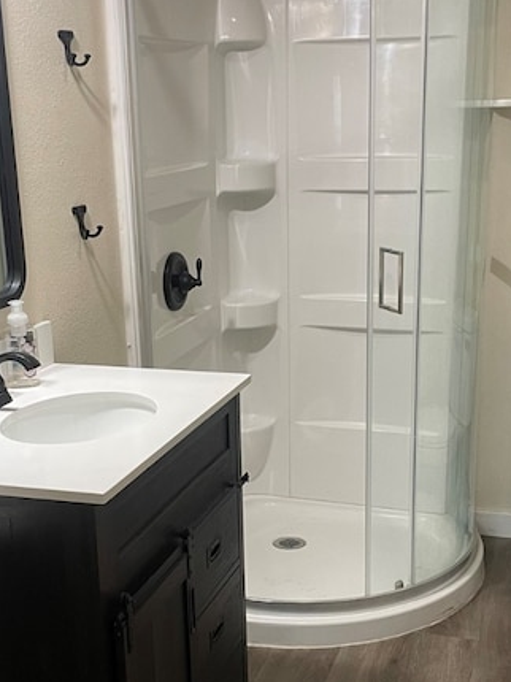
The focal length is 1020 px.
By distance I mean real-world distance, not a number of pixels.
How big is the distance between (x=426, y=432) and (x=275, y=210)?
100 centimetres

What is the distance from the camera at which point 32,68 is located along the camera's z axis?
242 cm

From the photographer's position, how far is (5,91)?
2.28 m

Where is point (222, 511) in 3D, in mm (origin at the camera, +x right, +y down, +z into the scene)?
(-73, 381, 2249)

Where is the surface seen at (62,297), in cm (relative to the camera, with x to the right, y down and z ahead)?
(-48, -11, 257)

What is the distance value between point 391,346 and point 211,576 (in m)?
1.02

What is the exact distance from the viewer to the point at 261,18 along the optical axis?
11.2 feet

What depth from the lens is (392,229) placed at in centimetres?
296

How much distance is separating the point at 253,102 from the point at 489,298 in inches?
41.0

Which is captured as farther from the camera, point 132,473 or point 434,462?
point 434,462

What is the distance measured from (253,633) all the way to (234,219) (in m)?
1.45

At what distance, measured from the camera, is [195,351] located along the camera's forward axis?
3.34 metres

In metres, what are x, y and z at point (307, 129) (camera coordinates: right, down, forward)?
(0.17, -0.71, 3.48)

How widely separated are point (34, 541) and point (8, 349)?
68cm

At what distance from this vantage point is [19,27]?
2.36 metres

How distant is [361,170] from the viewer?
11.3 feet

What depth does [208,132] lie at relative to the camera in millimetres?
3396

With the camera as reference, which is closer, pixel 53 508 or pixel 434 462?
pixel 53 508

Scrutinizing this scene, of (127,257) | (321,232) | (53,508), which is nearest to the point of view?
(53,508)

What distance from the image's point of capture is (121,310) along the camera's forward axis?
2890 mm

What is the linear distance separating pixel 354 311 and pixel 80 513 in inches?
79.1

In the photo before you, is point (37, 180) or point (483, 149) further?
point (483, 149)

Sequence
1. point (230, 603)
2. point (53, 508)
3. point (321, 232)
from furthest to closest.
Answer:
1. point (321, 232)
2. point (230, 603)
3. point (53, 508)
